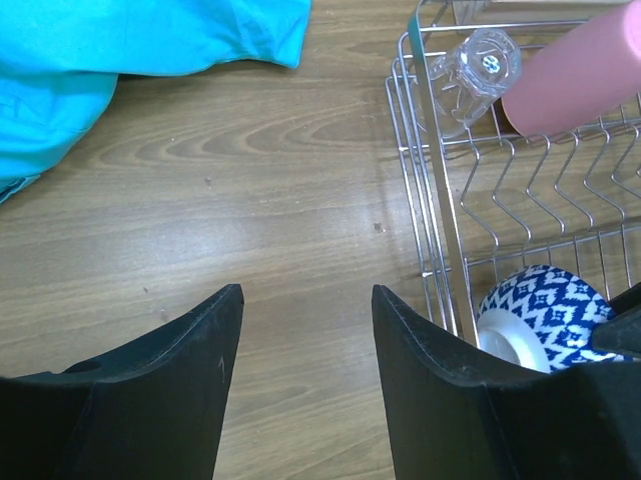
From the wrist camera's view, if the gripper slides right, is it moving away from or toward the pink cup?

toward

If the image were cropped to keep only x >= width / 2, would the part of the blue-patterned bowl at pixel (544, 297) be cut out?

no

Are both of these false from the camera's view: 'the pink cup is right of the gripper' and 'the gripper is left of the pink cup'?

no

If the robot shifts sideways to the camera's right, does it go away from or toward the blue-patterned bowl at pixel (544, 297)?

toward

